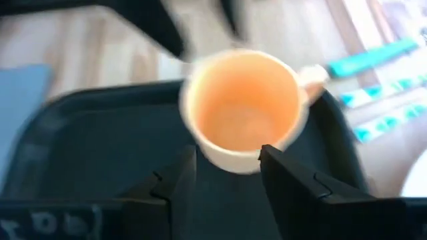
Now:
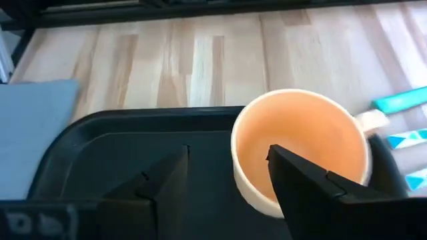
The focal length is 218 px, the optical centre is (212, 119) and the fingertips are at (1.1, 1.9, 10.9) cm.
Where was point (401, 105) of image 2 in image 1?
[355, 66]
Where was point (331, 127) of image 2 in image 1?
[280, 86]
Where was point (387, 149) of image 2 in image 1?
[339, 107]
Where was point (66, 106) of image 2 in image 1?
[39, 88]
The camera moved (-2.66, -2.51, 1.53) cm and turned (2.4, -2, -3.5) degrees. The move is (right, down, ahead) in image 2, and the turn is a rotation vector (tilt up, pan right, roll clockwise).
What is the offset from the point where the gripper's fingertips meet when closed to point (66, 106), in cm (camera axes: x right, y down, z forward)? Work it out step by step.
Same point in image 1: (39, 88)
Lens distortion: small
Without the rotation = (39, 88) rotated by (-2.4, 2, 3.5) degrees = (54, 88)
Shift in y = 88 - 106 = -18 px
Pixels from centre = 88 - 119 = -31 px
Depth = (focal length · move down - pixels from centre · move ahead) / shift = (218 · (-2.51) - (-31) · 1.53) / (-18) = (-547.18 - (-47.43)) / (-18) = -499.75 / (-18) = 27.8 cm
Right of the camera ≈ -18.9 cm
Down from the camera ≈ -1.7 cm
From the fingertips = (right, down, depth) - fingertips = (-18.9, -1.7, 27.8) - (1.1, 1.9, 10.9) = (-20.0, -3.6, 16.9) cm
Between the fingers? no
